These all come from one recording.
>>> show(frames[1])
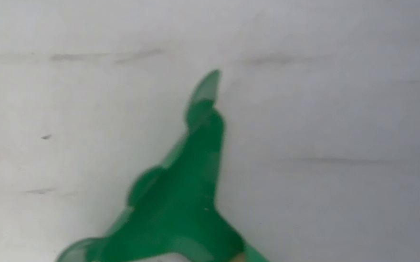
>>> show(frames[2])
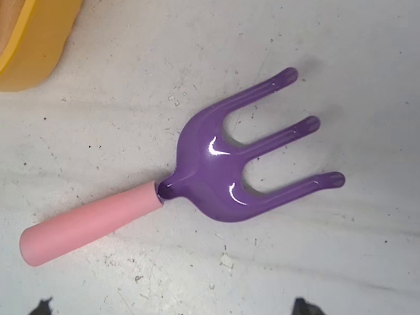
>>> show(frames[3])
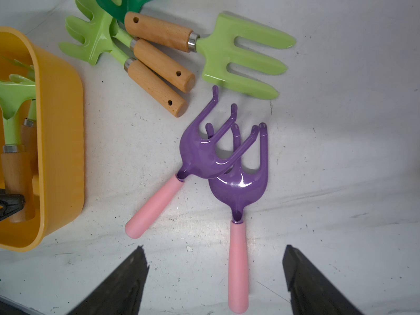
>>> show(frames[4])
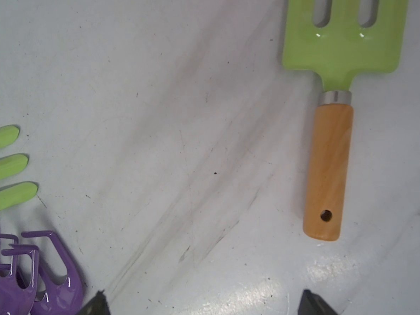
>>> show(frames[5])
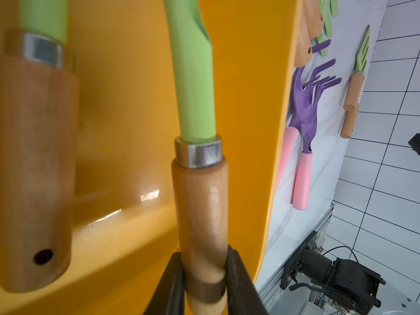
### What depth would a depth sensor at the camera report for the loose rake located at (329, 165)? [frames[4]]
approximately 14.8 centimeters

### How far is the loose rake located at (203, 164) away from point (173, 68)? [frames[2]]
approximately 6.6 centimeters

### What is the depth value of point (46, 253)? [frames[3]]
approximately 30.5 centimeters

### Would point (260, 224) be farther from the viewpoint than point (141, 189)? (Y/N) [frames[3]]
N

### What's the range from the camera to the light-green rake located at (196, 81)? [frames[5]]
approximately 5.5 centimeters

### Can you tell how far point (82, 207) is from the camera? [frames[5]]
approximately 9.3 centimeters

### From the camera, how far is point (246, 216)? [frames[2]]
approximately 23.0 centimeters

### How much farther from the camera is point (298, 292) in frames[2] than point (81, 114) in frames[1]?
11.1 centimeters

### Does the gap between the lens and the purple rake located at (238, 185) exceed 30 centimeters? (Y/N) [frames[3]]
N

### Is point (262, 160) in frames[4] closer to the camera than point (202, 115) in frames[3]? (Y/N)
Y

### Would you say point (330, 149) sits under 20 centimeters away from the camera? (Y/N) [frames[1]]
Y

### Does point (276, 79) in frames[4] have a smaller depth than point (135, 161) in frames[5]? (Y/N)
N

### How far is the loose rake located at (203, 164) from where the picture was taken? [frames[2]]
approximately 22.8 centimeters

